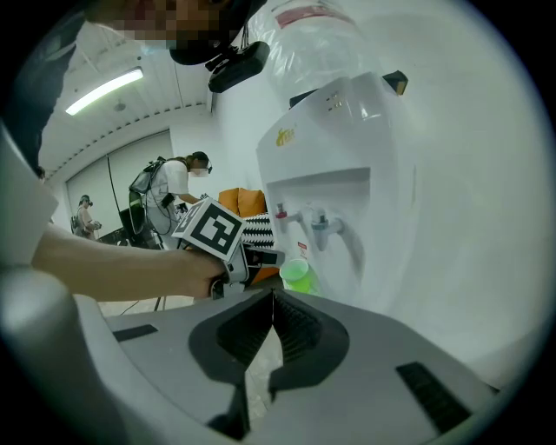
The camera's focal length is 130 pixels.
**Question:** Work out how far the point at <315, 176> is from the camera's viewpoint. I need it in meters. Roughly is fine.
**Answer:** 0.21 meters

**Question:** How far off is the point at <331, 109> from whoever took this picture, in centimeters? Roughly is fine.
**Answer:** 11 centimeters

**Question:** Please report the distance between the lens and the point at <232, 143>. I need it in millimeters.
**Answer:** 1638 millimeters

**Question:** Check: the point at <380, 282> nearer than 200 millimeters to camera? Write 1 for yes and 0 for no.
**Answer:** 1

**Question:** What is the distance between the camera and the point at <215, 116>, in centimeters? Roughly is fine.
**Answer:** 209 centimeters

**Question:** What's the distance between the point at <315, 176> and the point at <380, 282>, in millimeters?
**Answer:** 181 millimeters

